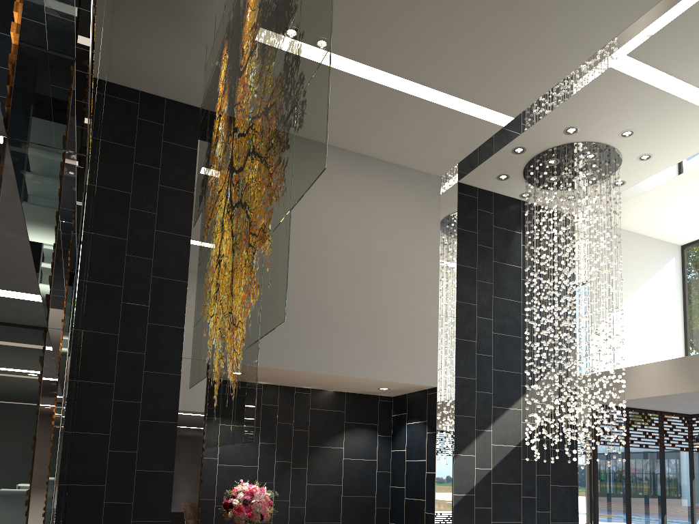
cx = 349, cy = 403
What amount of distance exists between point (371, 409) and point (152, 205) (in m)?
4.30

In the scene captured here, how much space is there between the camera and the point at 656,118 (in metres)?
7.13

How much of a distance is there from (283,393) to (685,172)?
6.53 meters

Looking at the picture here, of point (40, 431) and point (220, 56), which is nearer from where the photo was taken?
point (40, 431)

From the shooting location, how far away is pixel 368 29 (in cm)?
589

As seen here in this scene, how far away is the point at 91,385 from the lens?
6.42 m

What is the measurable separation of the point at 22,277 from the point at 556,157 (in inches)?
299

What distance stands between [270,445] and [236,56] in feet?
17.0

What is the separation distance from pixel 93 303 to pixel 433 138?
4.75 metres

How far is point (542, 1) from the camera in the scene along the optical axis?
5.46m

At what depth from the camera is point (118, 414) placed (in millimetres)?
6504

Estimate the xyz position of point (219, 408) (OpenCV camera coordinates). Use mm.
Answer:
(-893, 34, 4043)

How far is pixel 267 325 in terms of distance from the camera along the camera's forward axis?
313 centimetres

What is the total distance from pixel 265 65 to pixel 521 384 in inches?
252

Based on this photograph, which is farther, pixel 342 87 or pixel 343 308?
pixel 343 308

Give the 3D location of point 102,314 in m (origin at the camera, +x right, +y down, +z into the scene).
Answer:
(-2.74, -0.98, 6.54)

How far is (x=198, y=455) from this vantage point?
269 inches

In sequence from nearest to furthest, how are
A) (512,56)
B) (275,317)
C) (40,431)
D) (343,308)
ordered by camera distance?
(40,431) < (275,317) < (512,56) < (343,308)

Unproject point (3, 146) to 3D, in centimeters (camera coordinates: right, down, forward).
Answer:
(-139, -103, 237)

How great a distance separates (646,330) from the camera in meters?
10.2

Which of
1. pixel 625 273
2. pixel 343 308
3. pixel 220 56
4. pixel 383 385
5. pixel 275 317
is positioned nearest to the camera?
pixel 275 317

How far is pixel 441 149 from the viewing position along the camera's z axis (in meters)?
7.96

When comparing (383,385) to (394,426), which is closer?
(383,385)
